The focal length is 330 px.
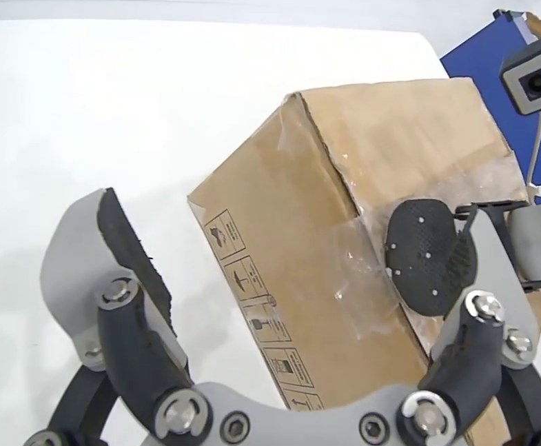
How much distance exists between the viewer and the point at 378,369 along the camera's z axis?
195 mm

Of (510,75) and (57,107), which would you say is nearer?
(510,75)

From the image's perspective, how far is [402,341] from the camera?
0.574 feet

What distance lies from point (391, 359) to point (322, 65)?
422 mm

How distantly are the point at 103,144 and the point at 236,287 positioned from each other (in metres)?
0.16

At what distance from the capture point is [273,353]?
284 mm

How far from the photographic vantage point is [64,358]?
0.22 meters

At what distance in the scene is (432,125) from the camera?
0.832 ft

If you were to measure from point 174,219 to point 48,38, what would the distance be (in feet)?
0.59

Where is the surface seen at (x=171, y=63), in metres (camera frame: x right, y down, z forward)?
(-0.099, -0.159, 0.327)

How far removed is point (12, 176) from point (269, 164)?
0.18 meters

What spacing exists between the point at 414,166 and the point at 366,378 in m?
0.14

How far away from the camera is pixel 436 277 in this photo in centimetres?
16.5

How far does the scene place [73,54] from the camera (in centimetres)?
27.3

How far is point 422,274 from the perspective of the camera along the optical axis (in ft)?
0.55

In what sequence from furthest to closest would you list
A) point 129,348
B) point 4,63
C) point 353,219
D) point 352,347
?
point 4,63 → point 352,347 → point 353,219 → point 129,348

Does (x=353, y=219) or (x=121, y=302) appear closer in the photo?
(x=121, y=302)

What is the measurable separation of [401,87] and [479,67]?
0.92m

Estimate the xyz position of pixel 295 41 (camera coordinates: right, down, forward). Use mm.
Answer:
(35, -260, 451)

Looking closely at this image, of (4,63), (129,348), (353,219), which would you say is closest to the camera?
(129,348)

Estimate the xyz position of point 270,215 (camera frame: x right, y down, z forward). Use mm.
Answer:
(0, -5, 218)

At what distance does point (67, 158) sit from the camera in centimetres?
25.2

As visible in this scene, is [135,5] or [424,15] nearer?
[135,5]
